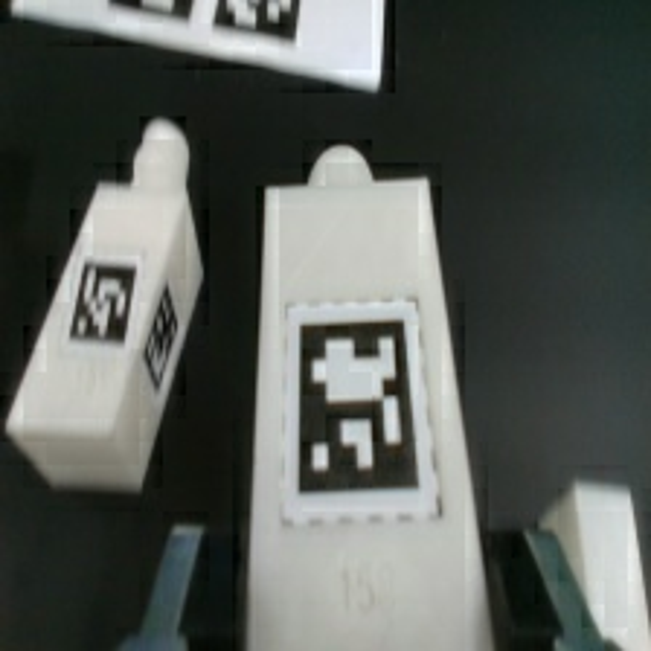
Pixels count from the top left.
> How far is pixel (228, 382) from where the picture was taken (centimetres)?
20.1 centimetres
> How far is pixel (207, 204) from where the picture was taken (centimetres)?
22.8 centimetres
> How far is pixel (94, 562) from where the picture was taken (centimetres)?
17.6 centimetres
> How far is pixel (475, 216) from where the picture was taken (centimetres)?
23.4 centimetres
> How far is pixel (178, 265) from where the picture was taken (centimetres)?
19.0 centimetres
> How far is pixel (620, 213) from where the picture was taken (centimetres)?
24.0 centimetres
